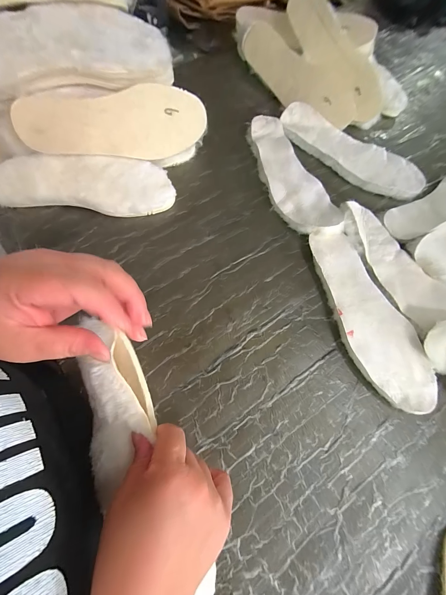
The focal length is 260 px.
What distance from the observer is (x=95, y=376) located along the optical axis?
0.760 ft

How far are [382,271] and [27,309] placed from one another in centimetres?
42.0

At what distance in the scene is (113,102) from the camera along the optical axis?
14.04 inches

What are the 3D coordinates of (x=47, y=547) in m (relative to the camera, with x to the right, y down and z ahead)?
(-0.105, 0.149, 0.152)

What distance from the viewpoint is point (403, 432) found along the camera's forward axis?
0.312 meters

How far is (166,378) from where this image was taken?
31.9 centimetres

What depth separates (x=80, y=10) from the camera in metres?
0.330

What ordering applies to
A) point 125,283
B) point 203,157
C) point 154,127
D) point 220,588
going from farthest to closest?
point 203,157
point 154,127
point 220,588
point 125,283

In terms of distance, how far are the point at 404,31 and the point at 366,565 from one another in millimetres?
1045

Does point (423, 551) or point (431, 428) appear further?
point (431, 428)

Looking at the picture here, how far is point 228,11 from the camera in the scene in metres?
0.567

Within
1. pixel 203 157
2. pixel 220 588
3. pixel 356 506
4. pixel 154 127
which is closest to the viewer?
pixel 220 588

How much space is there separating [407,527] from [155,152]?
587 mm

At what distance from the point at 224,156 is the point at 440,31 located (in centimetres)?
70.1

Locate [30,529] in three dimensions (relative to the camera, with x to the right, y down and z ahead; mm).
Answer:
(-114, 137, 151)

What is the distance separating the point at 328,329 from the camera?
0.359 meters

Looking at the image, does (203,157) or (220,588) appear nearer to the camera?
(220,588)

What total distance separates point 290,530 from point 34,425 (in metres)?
0.272

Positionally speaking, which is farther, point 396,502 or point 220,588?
point 396,502

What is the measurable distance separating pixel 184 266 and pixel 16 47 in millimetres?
334

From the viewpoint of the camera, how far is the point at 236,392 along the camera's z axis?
0.320 m

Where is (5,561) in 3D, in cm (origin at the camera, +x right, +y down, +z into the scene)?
(-11.7, 14.1, 13.7)

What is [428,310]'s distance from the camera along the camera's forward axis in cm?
35.4
